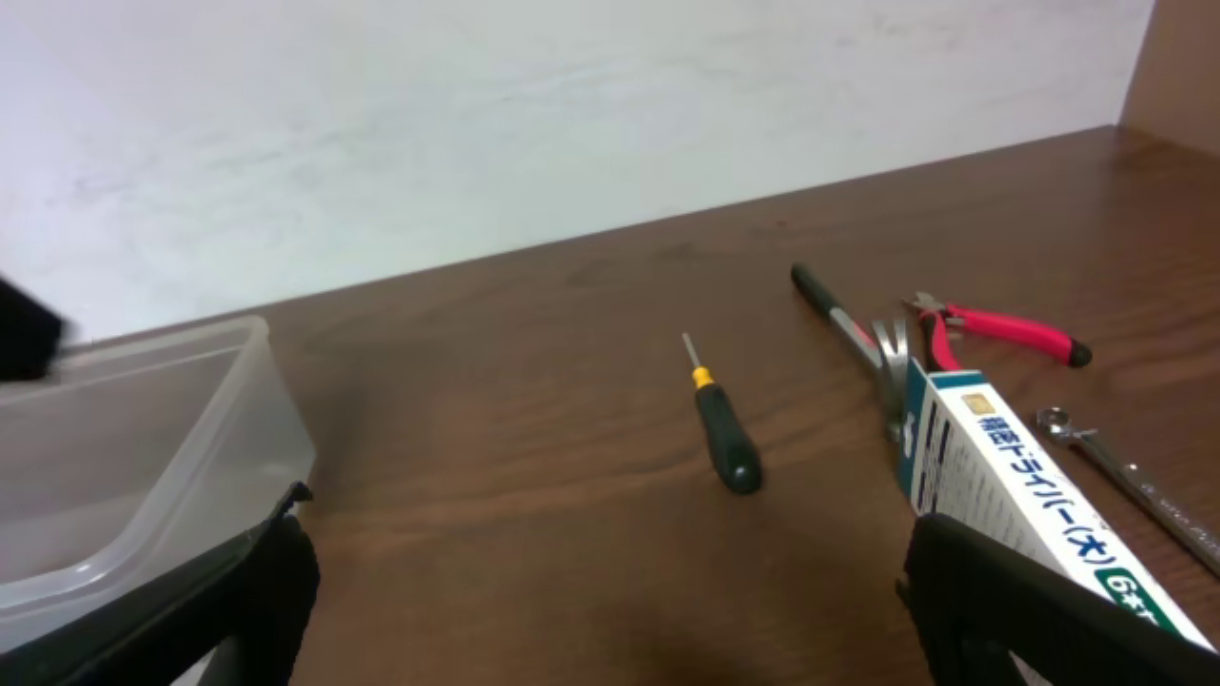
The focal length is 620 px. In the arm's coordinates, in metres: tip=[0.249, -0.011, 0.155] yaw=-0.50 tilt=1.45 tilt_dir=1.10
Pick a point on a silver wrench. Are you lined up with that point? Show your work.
Silver wrench: pixel (1125, 473)
Spot straight below the gripper: below the picture
Offset right in the picture ≈ 0.203 m
Offset up in the picture ≈ 0.140 m
Picture right, in the arm's axes = (cos(yaw), sin(yaw)) = (cos(-0.50), sin(-0.50)) = (0.878, -0.479)
Picture up, in the arm's axes = (-sin(yaw), cos(yaw)) = (0.479, 0.878)
Move = offset right × picture right + offset up × picture up = 0.203 × (0.878, -0.479) + 0.140 × (0.479, 0.878) = (0.245, 0.026) m
New position = tip + move = (0.249, -0.011) + (0.245, 0.026) = (0.494, 0.015) m
Length of the move = √(0.245² + 0.026²) = 0.246 m
Lined up (within 0.02 m)? 0.246 ≥ 0.02, so no
